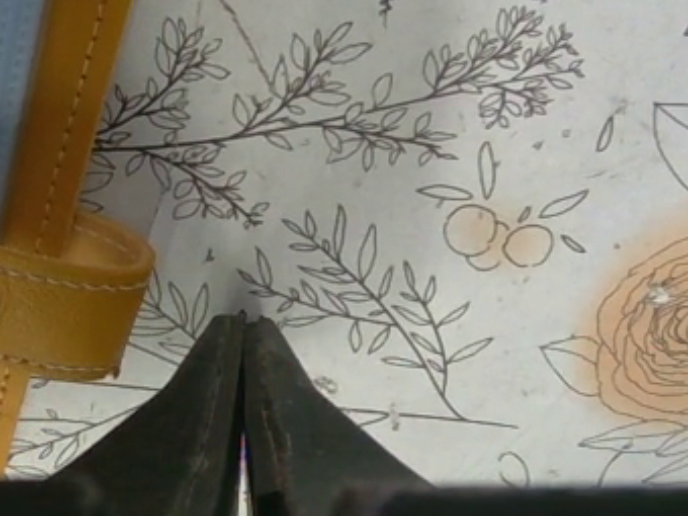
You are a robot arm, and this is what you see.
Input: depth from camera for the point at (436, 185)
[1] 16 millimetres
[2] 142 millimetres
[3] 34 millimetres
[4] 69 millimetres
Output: 2
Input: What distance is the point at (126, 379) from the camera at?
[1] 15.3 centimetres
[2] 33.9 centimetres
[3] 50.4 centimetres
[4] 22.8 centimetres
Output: 1
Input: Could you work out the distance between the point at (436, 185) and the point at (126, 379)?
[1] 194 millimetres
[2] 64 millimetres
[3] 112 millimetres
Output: 2
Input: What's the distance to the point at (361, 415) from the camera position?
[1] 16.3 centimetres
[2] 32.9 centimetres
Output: 1
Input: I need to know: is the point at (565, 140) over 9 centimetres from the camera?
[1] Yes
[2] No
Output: 1
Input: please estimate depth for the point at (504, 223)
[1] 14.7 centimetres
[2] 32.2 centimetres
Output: 1
